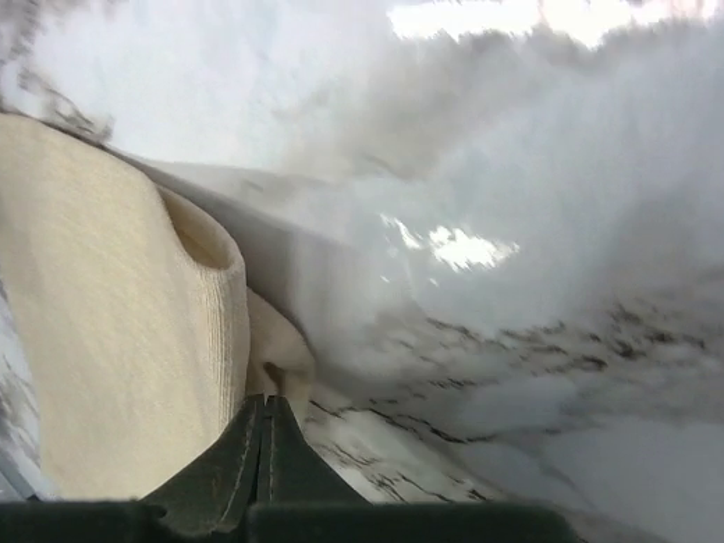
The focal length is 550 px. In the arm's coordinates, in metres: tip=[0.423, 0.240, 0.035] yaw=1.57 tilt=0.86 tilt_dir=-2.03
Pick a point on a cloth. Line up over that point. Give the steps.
Cloth: pixel (128, 295)
Where the gripper would land: (312, 382)
Error right in the image: about -0.092 m
Error up in the image: about 0.000 m
Image right, in the arm's axes = (cos(yaw), sin(yaw)) = (cos(1.57), sin(1.57)) = (0.001, 1.000)
Image up, in the arm's axes = (-sin(yaw), cos(yaw)) = (-1.000, 0.001)
Move = error right * image right + error up * image up = -0.092 * (0.001, 1.000) + 0.000 * (-1.000, 0.001) = (0.000, -0.092) m
Target = tip + move = (0.423, 0.240) + (0.000, -0.092) = (0.423, 0.148) m
Length of the move = sqrt(0.000^2 + (-0.092)^2) = 0.092 m
Lined up already (within 0.02 m)? 0.092 >= 0.02, so no
